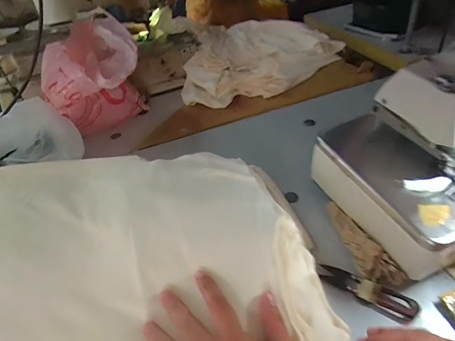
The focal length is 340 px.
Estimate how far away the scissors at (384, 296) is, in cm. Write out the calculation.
Edges: (317, 266), (416, 316)
True size across the view ≈ 13.6 cm
Size in pixels = √((416 − 317)² + (316 − 266)²) = 111 px
Distance from the camera = focal length × true size ÷ size in pixels = 340 × 13.6 ÷ 111 = 41.7 cm
